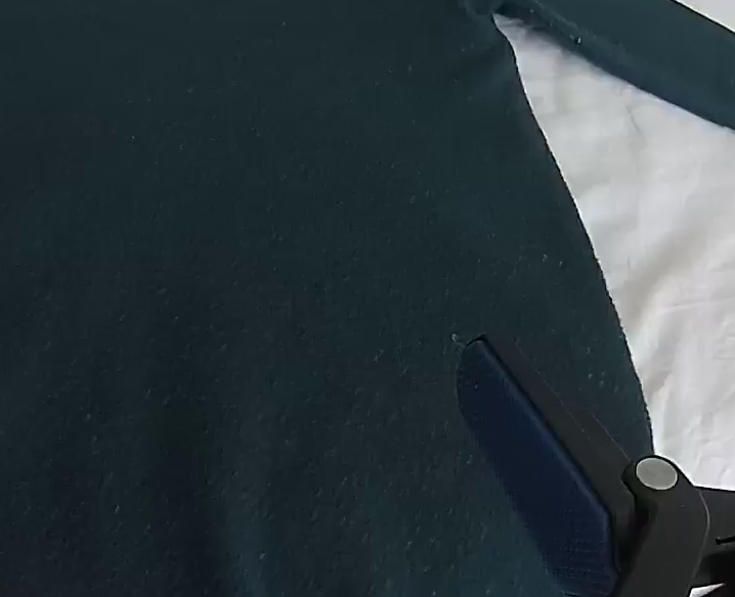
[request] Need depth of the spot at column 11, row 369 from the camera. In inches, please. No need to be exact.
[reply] 10 in
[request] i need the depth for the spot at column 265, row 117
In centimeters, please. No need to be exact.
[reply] 35 cm
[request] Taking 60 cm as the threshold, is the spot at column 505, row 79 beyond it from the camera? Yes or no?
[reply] No
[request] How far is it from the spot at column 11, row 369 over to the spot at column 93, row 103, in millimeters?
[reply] 170 mm
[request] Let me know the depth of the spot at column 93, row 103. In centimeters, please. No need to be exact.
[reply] 33 cm
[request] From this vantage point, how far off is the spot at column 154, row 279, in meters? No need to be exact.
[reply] 0.29 m
